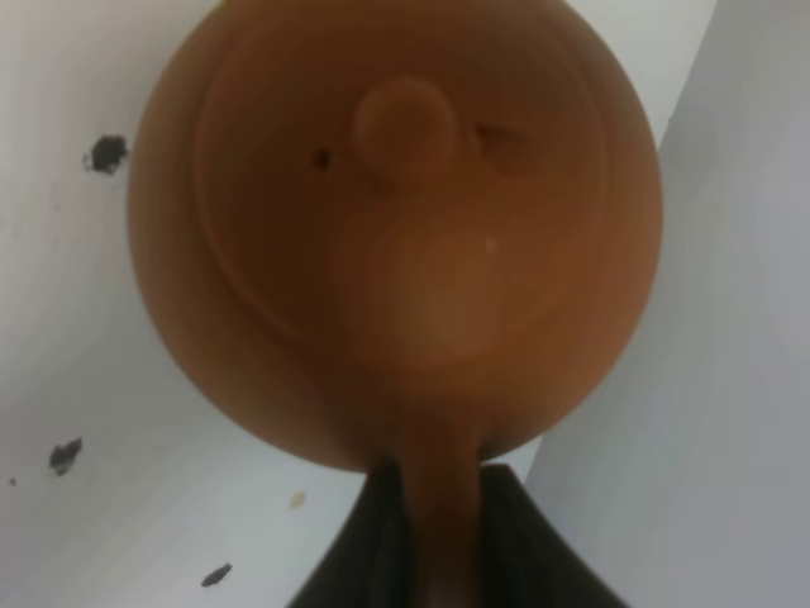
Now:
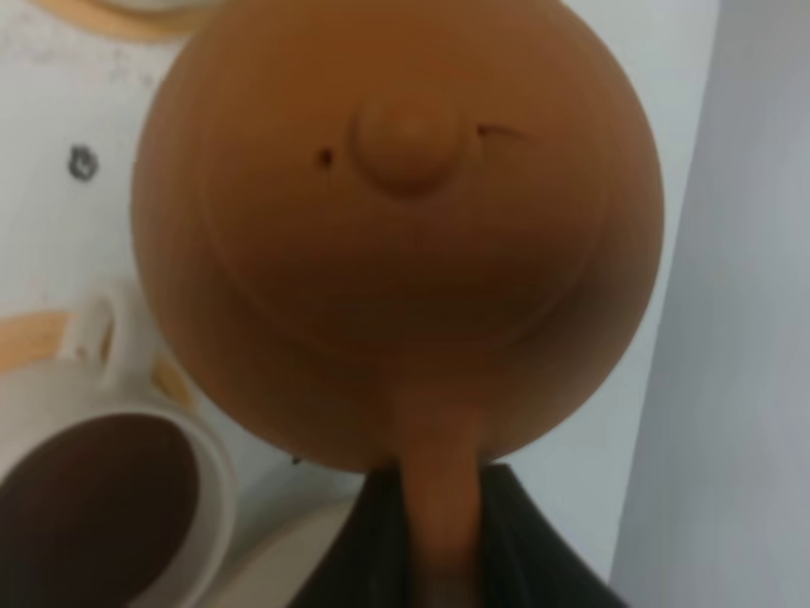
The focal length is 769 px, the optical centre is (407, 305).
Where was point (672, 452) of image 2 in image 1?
[736, 63]
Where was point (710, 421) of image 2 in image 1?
[785, 28]
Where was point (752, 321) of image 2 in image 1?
out of view
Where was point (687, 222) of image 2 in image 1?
out of view
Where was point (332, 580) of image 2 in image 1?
on the gripper
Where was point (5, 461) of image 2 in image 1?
out of view
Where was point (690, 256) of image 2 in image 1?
out of view
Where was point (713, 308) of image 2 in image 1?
out of view
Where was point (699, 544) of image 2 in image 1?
[743, 157]
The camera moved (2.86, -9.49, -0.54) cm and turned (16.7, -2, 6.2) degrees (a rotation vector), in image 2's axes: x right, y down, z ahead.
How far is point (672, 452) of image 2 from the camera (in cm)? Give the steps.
Match in image 1: (736, 63)
Lens distortion: small
Without the rotation = (736, 63) rotated by (-16.7, 2, -6.2) degrees = (735, 259)
Shift in y = 259 - 452 = -193 px
Pixels from centre = 259 - 305 = -46 px
Depth = (focal length * move down - pixels from centre * move ahead) / shift = (769 * (-9.49) - (-46) * (-0.54)) / (-193) = (-7297.81 - 24.84) / (-193) = -7322.65 / (-193) = 37.9 cm
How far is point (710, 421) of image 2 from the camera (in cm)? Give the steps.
Match in image 1: (785, 28)
Lens distortion: small
Without the rotation = (785, 28) rotated by (-16.7, 2, -6.2) degrees = (774, 222)
Shift in y = 222 - 421 = -199 px
Pixels from centre = 222 - 305 = -83 px
Depth = (focal length * move down - pixels from centre * move ahead) / shift = (769 * (-9.49) - (-83) * (-0.54)) / (-199) = (-7297.81 - 44.82) / (-199) = -7342.63 / (-199) = 36.9 cm
